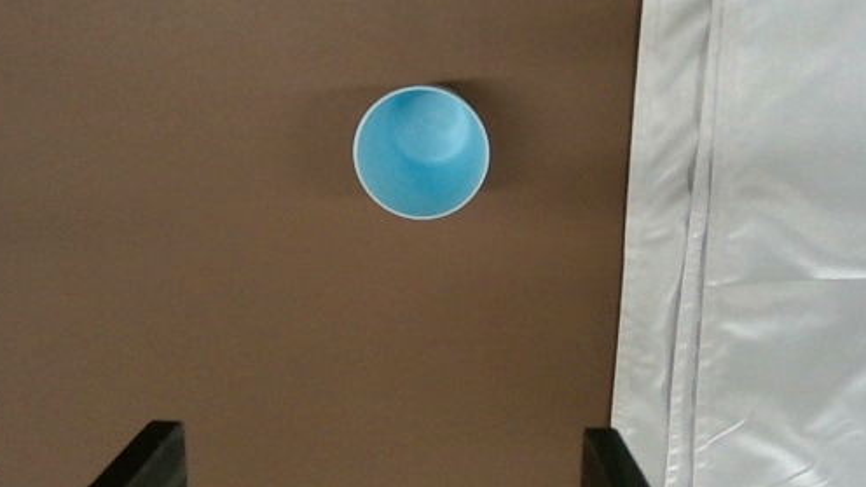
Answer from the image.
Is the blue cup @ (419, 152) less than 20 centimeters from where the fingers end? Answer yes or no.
no

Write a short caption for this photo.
Blue cup on a brown surface

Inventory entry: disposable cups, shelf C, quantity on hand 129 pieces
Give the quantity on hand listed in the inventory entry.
The quantity on hand is 129 pieces.

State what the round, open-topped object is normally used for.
It is normally used for holding drinks.

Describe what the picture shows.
A blue cup with a pale rim is seen from above on a plain brown surface, with shiny silvery-white fabric on the right and two dark gripper tips at the bottom edge.

